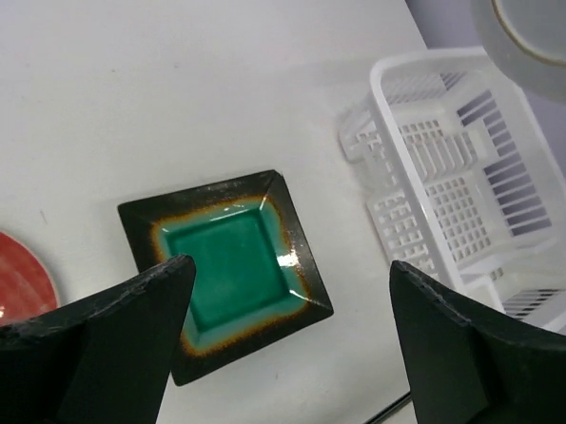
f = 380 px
What horizontal direction, left or right, takes the red plate seen at column 29, row 296 to the teal plate seen at column 259, row 292 in this picture? Format: JSON
Answer: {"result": "right"}
Suppose the gripper extends 29 centimetres forward. Do the fingertips end up beyond the point level with the teal plate seen at column 259, row 292? Format: JSON
Answer: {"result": true}
Would a 4.5 centimetres forward shift leave the gripper's fingertips beyond the red plate seen at column 29, row 296? Format: JSON
Answer: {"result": false}
